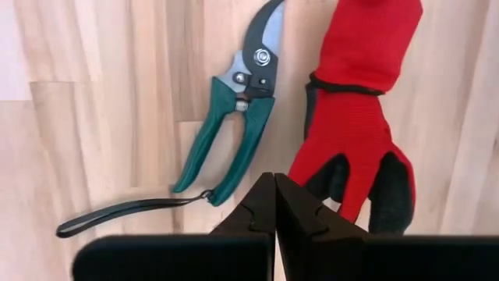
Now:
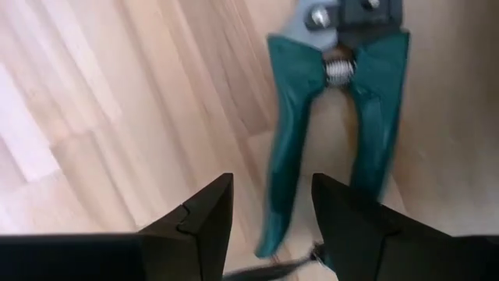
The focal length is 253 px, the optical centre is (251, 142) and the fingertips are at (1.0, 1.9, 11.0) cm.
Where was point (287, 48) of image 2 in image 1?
[220, 86]
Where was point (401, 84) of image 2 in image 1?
[266, 120]
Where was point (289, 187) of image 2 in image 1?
[200, 160]
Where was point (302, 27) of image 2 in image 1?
[230, 79]
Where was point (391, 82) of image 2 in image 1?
[262, 118]
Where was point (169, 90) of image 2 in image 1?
[141, 78]
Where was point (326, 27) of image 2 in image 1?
[241, 83]
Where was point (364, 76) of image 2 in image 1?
[252, 111]
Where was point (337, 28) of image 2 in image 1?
[246, 86]
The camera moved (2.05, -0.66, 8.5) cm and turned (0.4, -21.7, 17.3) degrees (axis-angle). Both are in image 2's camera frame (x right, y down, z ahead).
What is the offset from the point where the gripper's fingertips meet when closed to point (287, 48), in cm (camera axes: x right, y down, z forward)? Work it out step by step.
Match in image 1: (220, 86)
Lens distortion: small
With the camera's turn undone = (220, 86) rotated by (-0.4, 21.7, -17.3) degrees = (300, 84)
Parallax in y = 84 - 48 = 36 px
Pixels from centre = 84 - 142 = -58 px
Depth = (focal length * move down - pixels from centre * move ahead) / parallax = (253 * (-0.66) - (-58) * 8.5) / 36 = (-166.98 - (-493)) / 36 = 326.02 / 36 = 9.1 cm
Right of the camera = (x - centre x) * depth / focal length = (287 - 251) * 9.1 / 253 = 1.3 cm
Down from the camera = (y - centre y) * depth / focal length = (48 - 142) * 9.1 / 253 = -3.4 cm
Offset = (right, down, depth) - fingertips = (1.3, -3.4, 9.1) - (1.0, 1.9, 11.0) = (0.3, -5.3, -1.9) cm
Would the fingertips close on that exact spot? no
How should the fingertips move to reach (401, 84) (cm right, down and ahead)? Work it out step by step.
Match in image 1: (266, 120)
Lens distortion: small
With the camera's turn undone = (266, 120) rotated by (-0.4, 21.7, -17.3) degrees = (360, 101)
Parallax in x = 360 - 401 = -41 px
Pixels from centre = 360 - 251 = 109 px
Depth = (focal length * move right - pixels from centre * move ahead) / parallax = (253 * 2.05 - 109 * 8.5) / (-41) = (518.65 - 926.5) / (-41) = -407.85 / (-41) = 9.9 cm
Right of the camera = (x - centre x) * depth / focal length = (401 - 251) * 9.9 / 253 = 5.9 cm
Down from the camera = (y - centre y) * depth / focal length = (84 - 142) * 9.9 / 253 = -2.3 cm
Offset = (right, down, depth) - fingertips = (5.9, -2.3, 9.9) - (1.0, 1.9, 11.0) = (4.9, -4.2, -1.1) cm
Would the fingertips close on that exact spot? no
